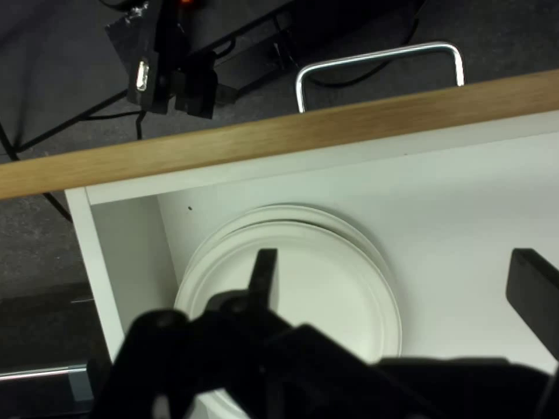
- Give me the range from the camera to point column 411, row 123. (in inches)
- Roughly 7.7 in from the viewpoint.
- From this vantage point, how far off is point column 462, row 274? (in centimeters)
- Around 33.6 cm.
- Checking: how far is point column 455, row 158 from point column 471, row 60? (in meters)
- Roughly 0.780 m in a straight line.
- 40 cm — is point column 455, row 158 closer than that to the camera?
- yes
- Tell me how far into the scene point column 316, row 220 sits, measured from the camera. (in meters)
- Roughly 0.325 m.
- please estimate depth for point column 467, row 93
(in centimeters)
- About 19.0 cm from the camera.
